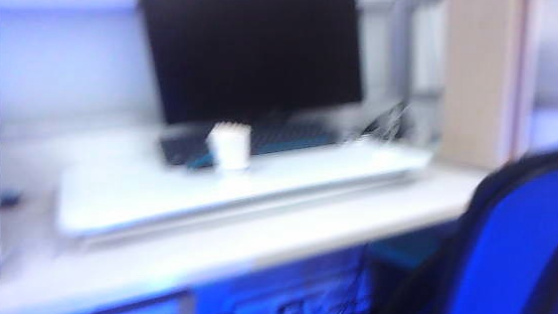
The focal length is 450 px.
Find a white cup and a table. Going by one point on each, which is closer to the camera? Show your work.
White cup: at (230, 144), depth ~ 88.1 cm
Table: at (195, 254), depth ~ 69.3 cm
Comparison: 69.3 < 88.1
Closer: table
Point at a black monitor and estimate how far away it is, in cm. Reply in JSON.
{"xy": [251, 46], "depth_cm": 104.7}
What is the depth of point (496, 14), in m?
0.875
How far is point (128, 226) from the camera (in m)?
0.733
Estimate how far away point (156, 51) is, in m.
0.979
